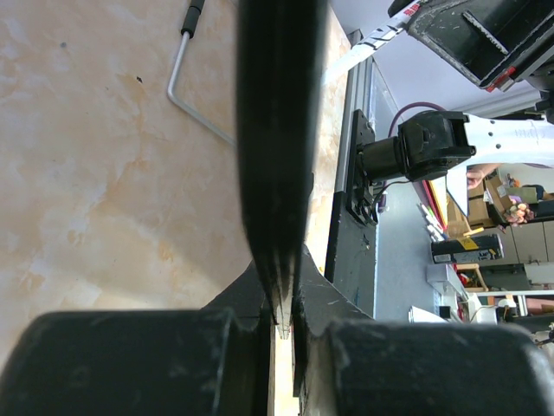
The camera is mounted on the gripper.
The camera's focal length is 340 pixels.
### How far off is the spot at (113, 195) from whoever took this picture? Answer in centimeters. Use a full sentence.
The distance from the camera to the spot at (113, 195) is 20.3 centimeters.

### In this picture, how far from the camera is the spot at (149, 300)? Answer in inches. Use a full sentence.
Looking through the camera, the spot at (149, 300) is about 8.3 inches away.

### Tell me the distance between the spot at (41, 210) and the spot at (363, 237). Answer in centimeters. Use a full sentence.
Taking depth into account, the spot at (41, 210) and the spot at (363, 237) are 40.9 centimeters apart.

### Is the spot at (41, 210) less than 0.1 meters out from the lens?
No.

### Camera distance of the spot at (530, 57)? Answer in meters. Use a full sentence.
From where the picture was taken, the spot at (530, 57) is about 0.216 meters away.

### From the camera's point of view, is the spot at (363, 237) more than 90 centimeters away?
No.

